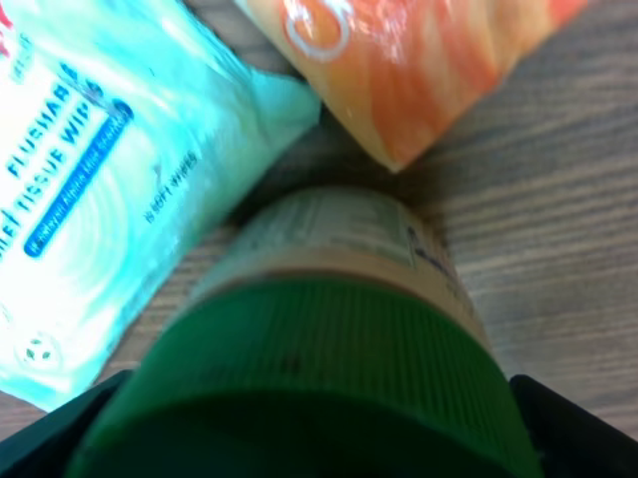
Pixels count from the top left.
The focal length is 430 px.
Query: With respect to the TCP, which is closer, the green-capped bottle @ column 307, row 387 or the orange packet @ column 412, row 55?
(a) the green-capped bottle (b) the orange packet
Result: a
